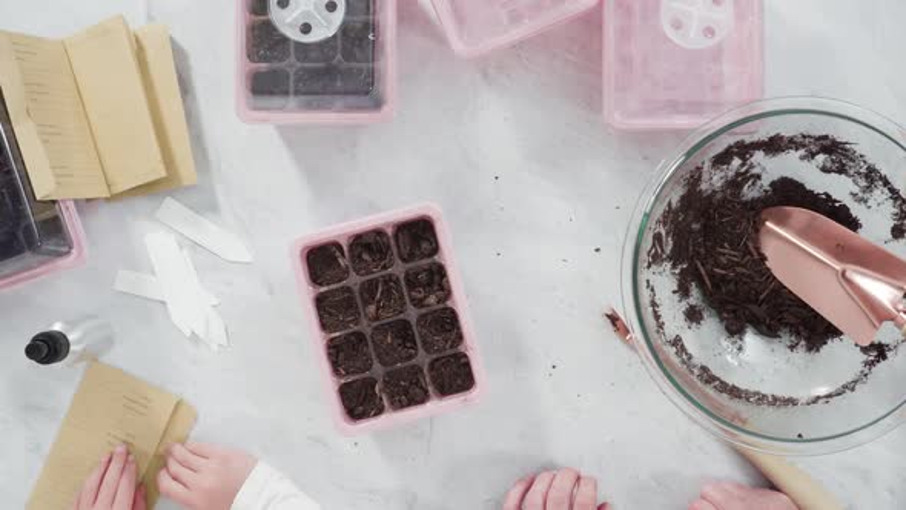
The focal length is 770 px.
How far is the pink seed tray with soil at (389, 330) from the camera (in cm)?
89.3
